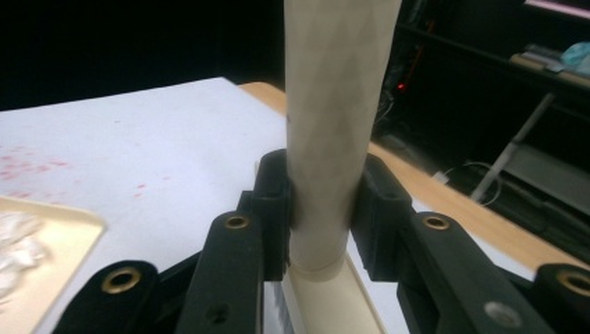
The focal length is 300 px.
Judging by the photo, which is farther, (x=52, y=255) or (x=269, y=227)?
(x=52, y=255)

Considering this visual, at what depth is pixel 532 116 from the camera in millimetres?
1230

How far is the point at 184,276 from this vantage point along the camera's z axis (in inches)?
2.76

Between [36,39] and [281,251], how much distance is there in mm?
1001

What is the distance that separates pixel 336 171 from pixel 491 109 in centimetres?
161.6

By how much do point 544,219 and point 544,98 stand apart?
2.401 feet

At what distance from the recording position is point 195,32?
3.576 ft

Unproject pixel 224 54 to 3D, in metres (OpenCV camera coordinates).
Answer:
(-0.283, -0.462, 1.233)

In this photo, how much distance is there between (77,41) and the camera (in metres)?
0.83

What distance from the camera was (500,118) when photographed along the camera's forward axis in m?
1.36

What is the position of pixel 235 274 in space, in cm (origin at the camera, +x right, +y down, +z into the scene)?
(-1.1, 2.0, 5.7)

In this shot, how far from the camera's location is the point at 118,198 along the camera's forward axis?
0.27m

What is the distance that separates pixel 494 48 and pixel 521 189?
754 mm

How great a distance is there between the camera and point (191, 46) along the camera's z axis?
1106 mm

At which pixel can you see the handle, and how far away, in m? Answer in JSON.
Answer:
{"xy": [334, 139], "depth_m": 0.075}

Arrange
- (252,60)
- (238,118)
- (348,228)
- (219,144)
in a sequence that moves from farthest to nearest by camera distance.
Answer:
(252,60) → (238,118) → (219,144) → (348,228)

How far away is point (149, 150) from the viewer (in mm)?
324

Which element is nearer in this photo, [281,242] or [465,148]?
[281,242]
